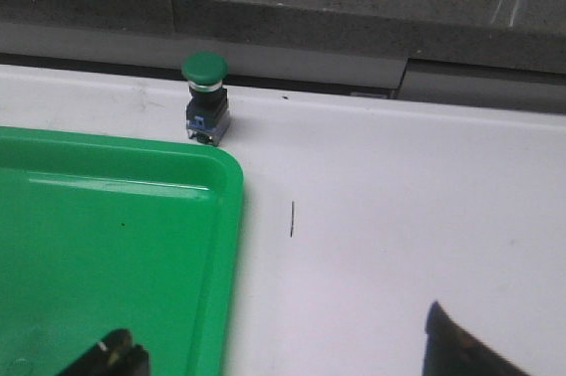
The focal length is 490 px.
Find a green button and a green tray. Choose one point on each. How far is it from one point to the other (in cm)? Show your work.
Green button: at (203, 69), depth: about 40.3 cm
Green tray: at (91, 236), depth: about 38.6 cm
Gap across the image: about 16.1 cm
Depth gap = 40.3 - 38.6 = 1.7 cm
Straight-line distance = sqrt(gap across the image^2 + depth gap^2) = sqrt(16.1^2 + 1.7^2) = 16.2 cm
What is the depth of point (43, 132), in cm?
40.8
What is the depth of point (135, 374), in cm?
10.6
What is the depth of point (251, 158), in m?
0.45
